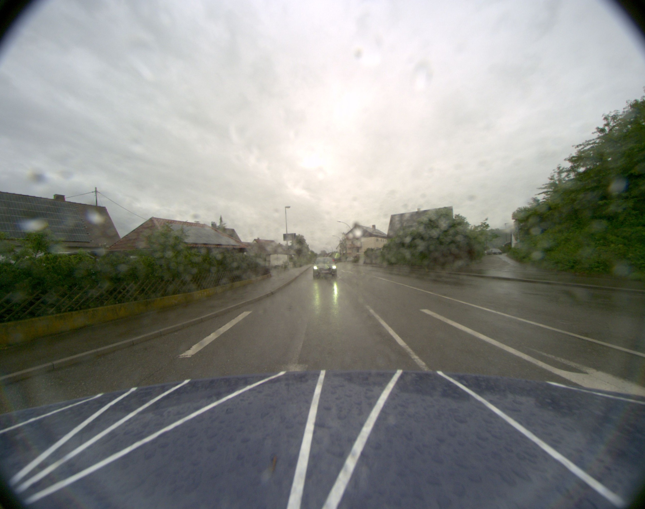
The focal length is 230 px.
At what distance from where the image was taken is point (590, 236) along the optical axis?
12937 mm

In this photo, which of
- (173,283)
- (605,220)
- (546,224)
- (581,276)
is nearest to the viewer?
(173,283)

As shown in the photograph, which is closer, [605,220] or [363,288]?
[363,288]

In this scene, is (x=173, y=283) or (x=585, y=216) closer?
(x=173, y=283)

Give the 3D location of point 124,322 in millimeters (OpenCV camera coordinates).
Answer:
(-5350, 1751, 6065)

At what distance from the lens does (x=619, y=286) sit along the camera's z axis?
837 cm

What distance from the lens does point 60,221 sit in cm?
2120

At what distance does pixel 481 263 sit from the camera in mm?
20697

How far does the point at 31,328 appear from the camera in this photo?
4641 mm

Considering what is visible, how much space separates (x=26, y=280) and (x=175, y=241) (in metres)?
6.97

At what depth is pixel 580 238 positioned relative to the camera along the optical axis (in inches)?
521

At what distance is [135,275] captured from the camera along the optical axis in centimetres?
640

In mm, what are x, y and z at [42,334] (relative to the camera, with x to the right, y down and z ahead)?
(-5917, 1629, 4773)

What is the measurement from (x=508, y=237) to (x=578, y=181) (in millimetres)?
33987

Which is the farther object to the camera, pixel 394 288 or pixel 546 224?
pixel 546 224

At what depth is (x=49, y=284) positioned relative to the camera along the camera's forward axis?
4.95 m

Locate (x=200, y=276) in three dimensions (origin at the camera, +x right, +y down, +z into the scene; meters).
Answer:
(-4.89, 0.79, 9.01)

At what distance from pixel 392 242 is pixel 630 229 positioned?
19.7 m

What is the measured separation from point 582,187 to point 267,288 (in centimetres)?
1767

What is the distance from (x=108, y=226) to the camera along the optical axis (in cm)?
2444

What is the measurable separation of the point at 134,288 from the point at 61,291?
1380 millimetres

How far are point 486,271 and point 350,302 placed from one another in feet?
43.7

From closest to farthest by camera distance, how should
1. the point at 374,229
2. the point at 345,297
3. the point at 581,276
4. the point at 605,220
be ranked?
1. the point at 345,297
2. the point at 581,276
3. the point at 605,220
4. the point at 374,229
